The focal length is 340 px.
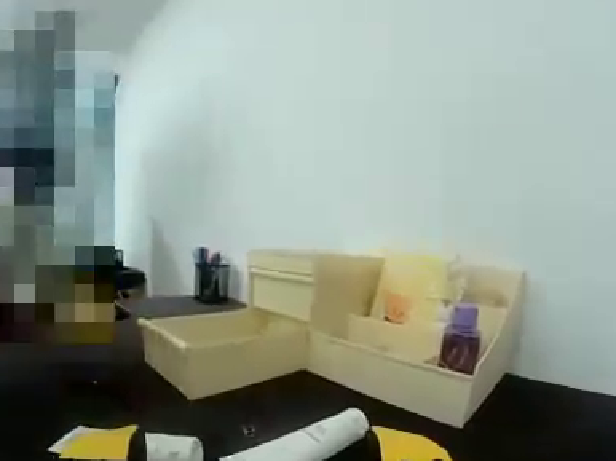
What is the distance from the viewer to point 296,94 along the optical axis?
75.6cm

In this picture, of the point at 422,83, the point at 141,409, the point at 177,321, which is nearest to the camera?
the point at 141,409

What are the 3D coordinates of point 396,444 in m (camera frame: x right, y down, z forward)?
(0.031, 0.066, 0.090)

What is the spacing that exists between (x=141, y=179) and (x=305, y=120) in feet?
3.77

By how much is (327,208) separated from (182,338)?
383 mm

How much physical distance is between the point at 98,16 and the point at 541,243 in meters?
2.69

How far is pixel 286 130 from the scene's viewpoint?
77.2 centimetres

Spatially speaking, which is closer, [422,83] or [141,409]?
[141,409]

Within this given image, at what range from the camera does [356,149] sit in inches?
24.72

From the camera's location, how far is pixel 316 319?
0.41m

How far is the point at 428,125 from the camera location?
52.4 centimetres

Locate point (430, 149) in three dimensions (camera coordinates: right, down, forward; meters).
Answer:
(0.202, -0.137, 0.521)

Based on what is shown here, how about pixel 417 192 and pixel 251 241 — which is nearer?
pixel 417 192

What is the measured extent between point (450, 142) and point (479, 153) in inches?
2.07

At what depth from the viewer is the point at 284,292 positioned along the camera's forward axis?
1.449ft

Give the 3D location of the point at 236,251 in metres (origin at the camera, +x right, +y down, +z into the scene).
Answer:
(-0.190, 0.054, 0.889)

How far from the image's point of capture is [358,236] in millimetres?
615

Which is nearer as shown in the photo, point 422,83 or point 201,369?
point 201,369

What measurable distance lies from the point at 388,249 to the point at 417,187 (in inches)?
4.59

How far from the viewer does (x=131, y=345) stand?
1.386ft

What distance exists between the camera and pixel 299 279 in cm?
42.2

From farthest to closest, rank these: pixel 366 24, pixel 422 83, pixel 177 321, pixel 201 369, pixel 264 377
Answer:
pixel 366 24 → pixel 422 83 → pixel 177 321 → pixel 264 377 → pixel 201 369

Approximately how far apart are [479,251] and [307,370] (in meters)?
0.30
